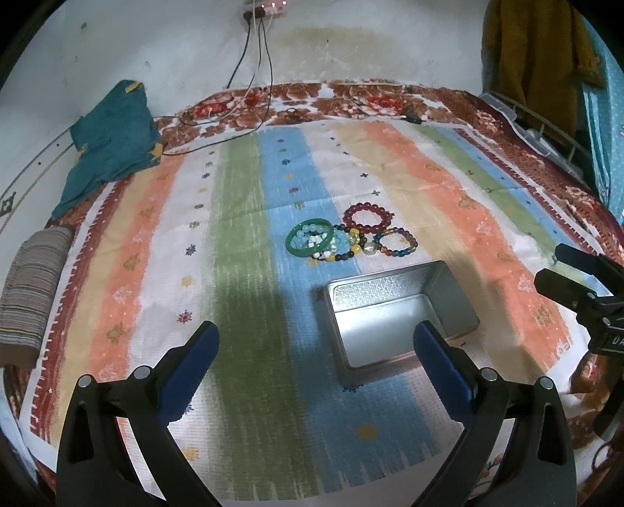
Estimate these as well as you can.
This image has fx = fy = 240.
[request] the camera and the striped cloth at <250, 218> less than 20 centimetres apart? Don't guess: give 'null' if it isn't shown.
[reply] no
